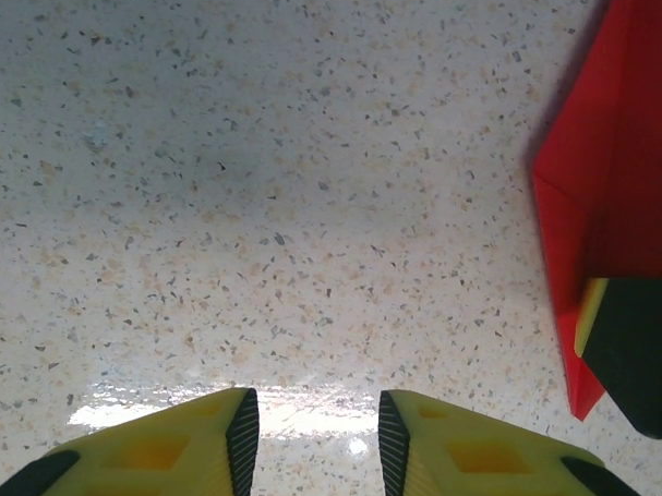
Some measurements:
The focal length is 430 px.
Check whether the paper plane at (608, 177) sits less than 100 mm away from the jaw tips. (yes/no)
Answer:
No.
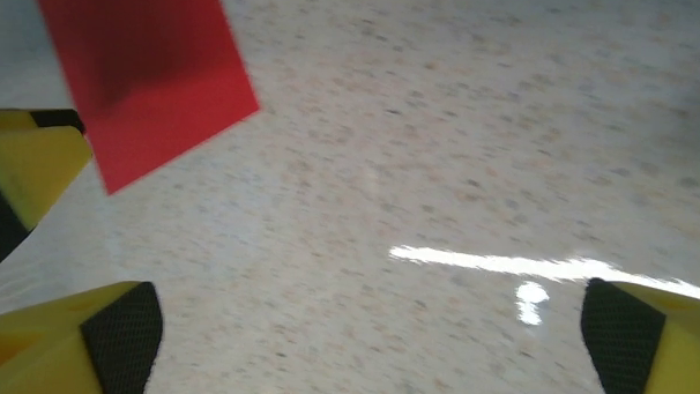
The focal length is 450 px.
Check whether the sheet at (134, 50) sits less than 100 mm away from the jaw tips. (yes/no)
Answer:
No.
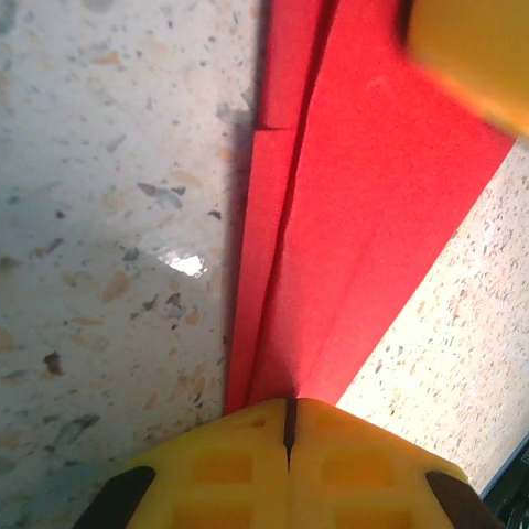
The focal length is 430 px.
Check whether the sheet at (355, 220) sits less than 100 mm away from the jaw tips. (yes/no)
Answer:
Yes.
